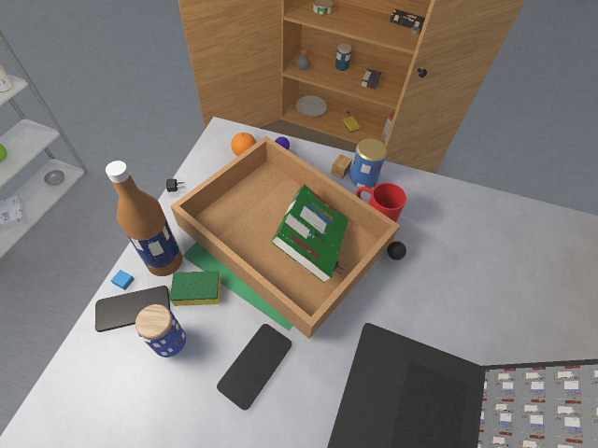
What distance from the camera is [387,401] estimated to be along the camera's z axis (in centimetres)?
68.1

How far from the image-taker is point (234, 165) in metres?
0.897

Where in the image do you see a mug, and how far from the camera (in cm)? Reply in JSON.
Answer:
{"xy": [386, 199], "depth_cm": 90.8}

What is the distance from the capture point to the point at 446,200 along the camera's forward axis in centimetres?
96.0

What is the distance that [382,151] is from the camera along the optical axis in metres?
0.891

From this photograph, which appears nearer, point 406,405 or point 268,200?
point 406,405

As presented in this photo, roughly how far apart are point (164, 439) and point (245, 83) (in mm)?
1503

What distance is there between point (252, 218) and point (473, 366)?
1.820 feet

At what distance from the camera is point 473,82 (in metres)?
1.445

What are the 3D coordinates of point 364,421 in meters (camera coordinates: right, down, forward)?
(0.115, 0.346, 0.661)

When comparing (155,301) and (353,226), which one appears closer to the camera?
(155,301)

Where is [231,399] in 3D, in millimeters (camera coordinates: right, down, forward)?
(-121, 314, 674)

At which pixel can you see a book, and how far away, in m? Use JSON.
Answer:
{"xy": [311, 233], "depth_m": 0.773}

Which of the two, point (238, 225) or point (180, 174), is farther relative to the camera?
point (180, 174)

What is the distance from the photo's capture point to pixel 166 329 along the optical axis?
0.627m

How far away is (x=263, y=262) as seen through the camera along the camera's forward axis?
0.834m

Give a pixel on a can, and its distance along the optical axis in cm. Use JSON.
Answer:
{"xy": [367, 162], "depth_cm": 88.6}

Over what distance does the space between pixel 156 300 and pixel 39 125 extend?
4.252 feet

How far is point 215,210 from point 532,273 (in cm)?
74.3

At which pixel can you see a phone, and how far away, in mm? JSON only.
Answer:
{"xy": [127, 307], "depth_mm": 758}

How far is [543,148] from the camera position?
203.4cm
